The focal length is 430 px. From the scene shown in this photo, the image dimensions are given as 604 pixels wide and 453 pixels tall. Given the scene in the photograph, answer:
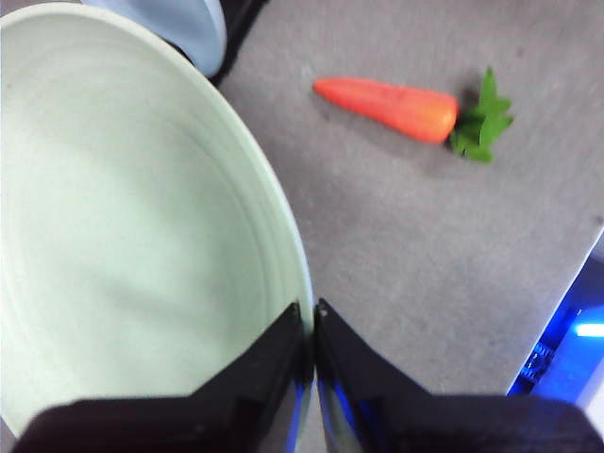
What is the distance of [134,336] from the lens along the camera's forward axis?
18.9 cm

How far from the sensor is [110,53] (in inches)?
5.51

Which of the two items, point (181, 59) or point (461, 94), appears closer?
point (181, 59)

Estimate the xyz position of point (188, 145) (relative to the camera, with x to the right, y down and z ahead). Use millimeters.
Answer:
(-42, -28, 149)

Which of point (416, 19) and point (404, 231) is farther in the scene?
point (416, 19)

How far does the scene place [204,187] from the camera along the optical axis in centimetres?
15.4

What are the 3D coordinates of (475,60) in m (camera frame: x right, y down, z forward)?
(0.150, -0.150, 0.390)

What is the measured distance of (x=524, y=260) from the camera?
0.35m

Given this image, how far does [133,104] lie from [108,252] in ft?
0.23

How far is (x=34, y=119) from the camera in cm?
16.9

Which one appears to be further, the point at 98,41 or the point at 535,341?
the point at 535,341

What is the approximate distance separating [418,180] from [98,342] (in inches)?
11.26

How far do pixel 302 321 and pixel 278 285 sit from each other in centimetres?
2.8

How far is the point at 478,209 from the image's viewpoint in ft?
1.21

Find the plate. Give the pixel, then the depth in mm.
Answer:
(142, 236), 179 mm

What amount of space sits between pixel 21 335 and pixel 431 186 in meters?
0.32

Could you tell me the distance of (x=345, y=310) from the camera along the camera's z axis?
38.0 centimetres

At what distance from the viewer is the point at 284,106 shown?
0.43 meters
